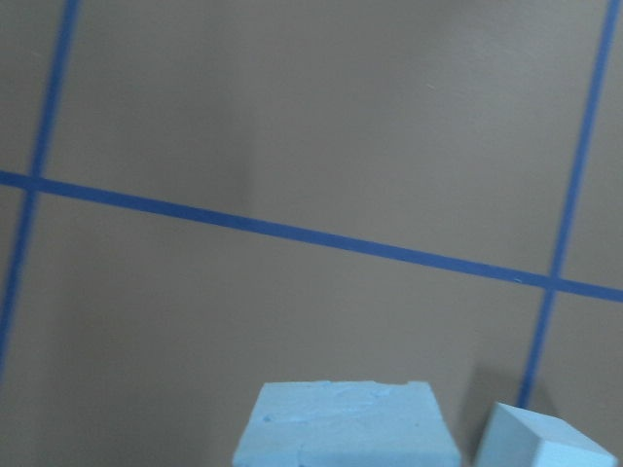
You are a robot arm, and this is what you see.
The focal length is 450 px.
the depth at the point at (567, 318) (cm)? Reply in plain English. The z-distance from the camera to the point at (567, 318) is 36.1 cm.
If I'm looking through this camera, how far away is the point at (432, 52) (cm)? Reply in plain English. In camera coordinates, the point at (432, 52) has a depth of 33.8 cm.
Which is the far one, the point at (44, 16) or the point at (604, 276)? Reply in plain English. In terms of distance to the camera, between the point at (44, 16) and the point at (604, 276) the larger belongs to the point at (604, 276).
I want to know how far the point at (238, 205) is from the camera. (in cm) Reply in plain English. The point at (238, 205) has a depth from the camera of 33.3 cm.
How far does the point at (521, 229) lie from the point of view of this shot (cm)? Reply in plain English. The camera sees the point at (521, 229) at a depth of 35.2 cm.
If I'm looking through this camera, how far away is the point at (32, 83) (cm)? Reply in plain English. The point at (32, 83) has a depth from the camera of 31.5 cm.
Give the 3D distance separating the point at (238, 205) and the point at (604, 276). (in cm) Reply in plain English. Going straight from the point at (238, 205) to the point at (604, 276) covers 29.4 cm.
